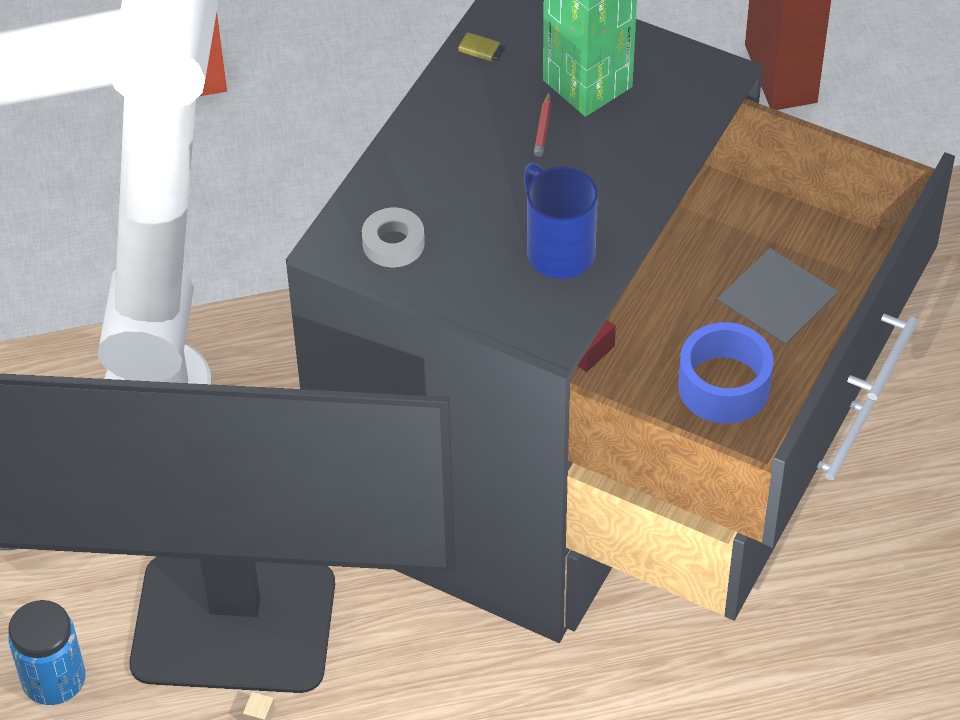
1. Estimate, in the real 3D scene, the distance from the plug @ (481, 47) to the monitor @ (228, 508).
(A) 0.40 m
(B) 0.56 m
(C) 1.11 m
(D) 0.79 m
(B) 0.56 m
2. Which has more distance from the camera: the spot at pixel (114, 242) or the monitor @ (228, 508)?
(A) the spot at pixel (114, 242)
(B) the monitor @ (228, 508)
(A) the spot at pixel (114, 242)
3. Please tell me the depth of the plug @ (481, 47) as seen from the camera.
(A) 4.91 m
(B) 2.85 m
(B) 2.85 m
4. Measure the spot at pixel (138, 30) to the jar @ (46, 652), straight line.
(A) 0.22 m
(B) 0.39 m
(C) 0.69 m
(C) 0.69 m
5. How far does the camera sit from the spot at pixel (99, 533)?
(A) 1.58 m
(B) 0.87 m
(C) 2.87 m
(D) 0.48 m
(C) 2.87 m
6. Camera distance of the jar @ (46, 652)?
(A) 4.88 m
(B) 2.86 m
(B) 2.86 m
7. Need depth of the spot at pixel (667, 150) from the camera.
(A) 6.09 m
(B) 0.57 m
(C) 1.26 m
(D) 2.77 m
(D) 2.77 m
8. What's the length of the vector from the spot at pixel (667, 150) to the spot at pixel (99, 533)?
(A) 0.27 m
(B) 0.74 m
(C) 0.45 m
(D) 1.22 m
(B) 0.74 m
